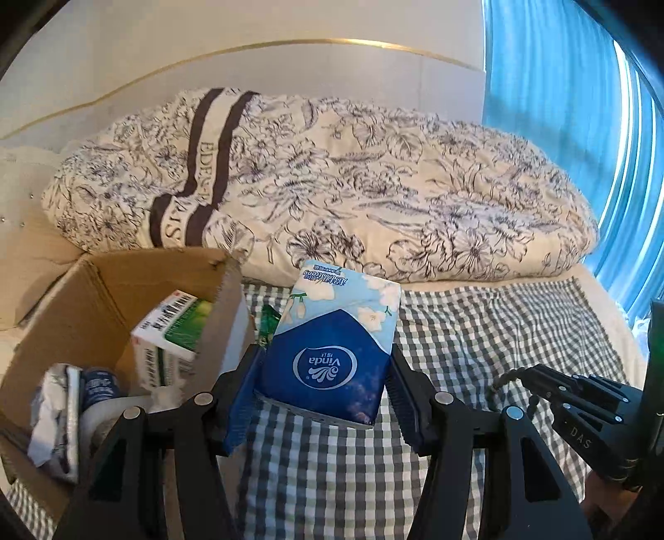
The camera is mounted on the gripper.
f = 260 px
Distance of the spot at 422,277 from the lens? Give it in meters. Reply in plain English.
In camera coordinates, the spot at 422,277 has a depth of 0.385 meters.
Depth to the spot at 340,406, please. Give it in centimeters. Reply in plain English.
The spot at 340,406 lies at roughly 8.7 centimeters from the camera.
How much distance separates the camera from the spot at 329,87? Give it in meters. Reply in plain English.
Seen from the camera, the spot at 329,87 lies at a depth of 0.800 meters.
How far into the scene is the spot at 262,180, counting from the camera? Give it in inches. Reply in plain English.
In camera coordinates, the spot at 262,180 has a depth of 20.0 inches.
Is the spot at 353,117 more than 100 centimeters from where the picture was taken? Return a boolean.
False
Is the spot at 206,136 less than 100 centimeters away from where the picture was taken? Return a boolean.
True
